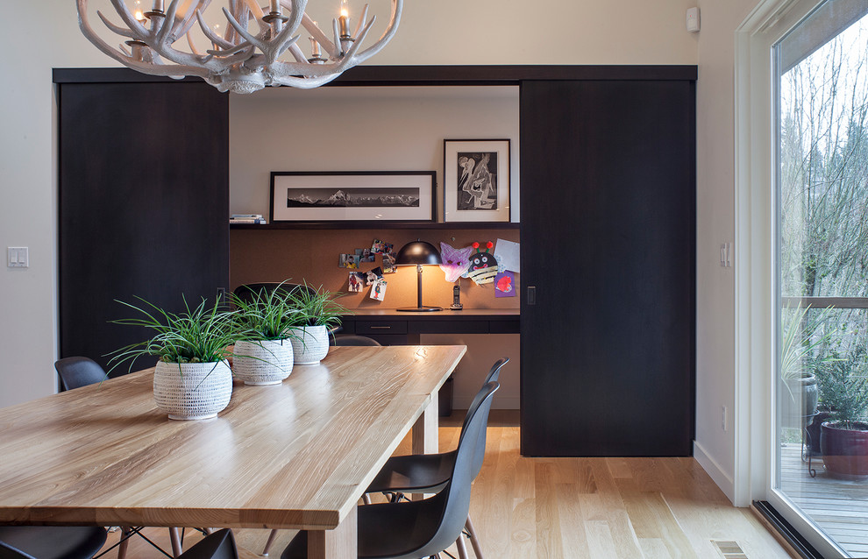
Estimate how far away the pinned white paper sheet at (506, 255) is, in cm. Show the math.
Opposite edges: (500, 238), (500, 272)
Actual size parallel to the image plane ~ 27.4 cm
Size in pixels = 272 - 238 = 34 px
Focal length ~ 610 px
Depth = focal length * actual size / size in pixels = 610 * 27.4 / 34 = 491.6 cm
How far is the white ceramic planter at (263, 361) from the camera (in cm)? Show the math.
Opposite edges: (232, 361), (293, 361)
Actual size parallel to the image plane ~ 19.0 cm
Size in pixels = 293 - 232 = 61 px
Depth = focal length * actual size / size in pixels = 610 * 19.0 / 61 = 190.0 cm
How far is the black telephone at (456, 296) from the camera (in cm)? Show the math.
Opposite edges: (456, 283), (456, 310)
Actual size parallel to the image plane ~ 22.4 cm
Size in pixels = 310 - 283 = 27 px
Depth = focal length * actual size / size in pixels = 610 * 22.4 / 27 = 506.1 cm
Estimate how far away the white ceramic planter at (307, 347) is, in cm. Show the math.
Opposite edges: (309, 326), (309, 364)
Actual size parallel to the image plane ~ 14.6 cm
Size in pixels = 364 - 326 = 38 px
Depth = focal length * actual size / size in pixels = 610 * 14.6 / 38 = 234.4 cm
